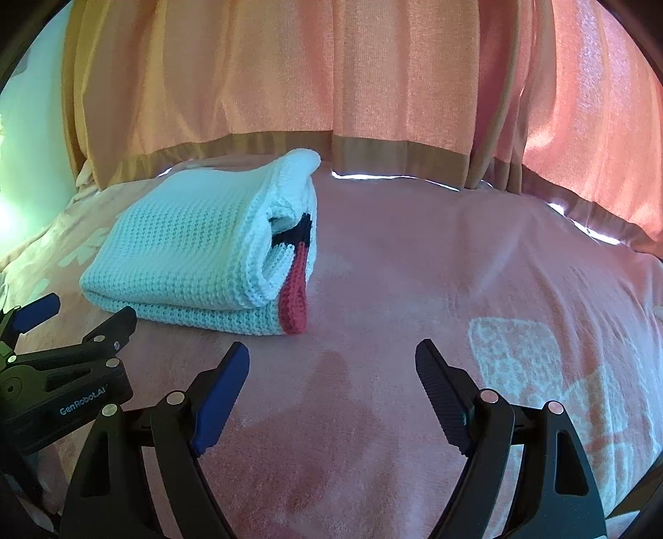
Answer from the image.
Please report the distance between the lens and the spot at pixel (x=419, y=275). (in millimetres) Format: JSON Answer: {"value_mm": 298}
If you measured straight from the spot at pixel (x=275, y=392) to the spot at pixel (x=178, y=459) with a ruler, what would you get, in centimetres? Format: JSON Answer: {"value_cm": 15.0}
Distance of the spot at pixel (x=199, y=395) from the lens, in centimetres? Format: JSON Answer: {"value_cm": 7.0}
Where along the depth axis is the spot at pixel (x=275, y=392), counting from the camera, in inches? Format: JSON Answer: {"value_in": 7.4}
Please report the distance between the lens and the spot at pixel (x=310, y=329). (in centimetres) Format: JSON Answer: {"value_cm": 23.2}
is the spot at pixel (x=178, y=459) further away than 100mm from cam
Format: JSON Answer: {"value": false}
